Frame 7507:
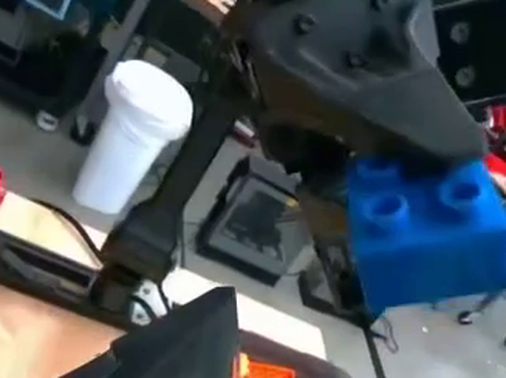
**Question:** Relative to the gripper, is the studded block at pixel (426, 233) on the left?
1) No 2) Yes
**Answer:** 1) No

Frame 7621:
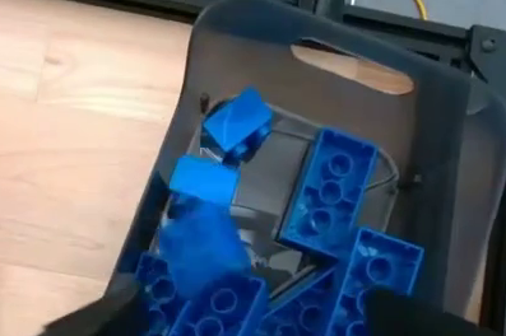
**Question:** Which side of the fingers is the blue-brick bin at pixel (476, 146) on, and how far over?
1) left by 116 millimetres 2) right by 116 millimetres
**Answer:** 2) right by 116 millimetres

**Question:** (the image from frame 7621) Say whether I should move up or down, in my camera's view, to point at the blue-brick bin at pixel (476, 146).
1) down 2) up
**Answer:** 2) up

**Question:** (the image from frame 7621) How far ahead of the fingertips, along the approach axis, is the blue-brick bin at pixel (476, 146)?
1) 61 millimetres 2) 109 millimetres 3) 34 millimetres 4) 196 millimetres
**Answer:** 2) 109 millimetres

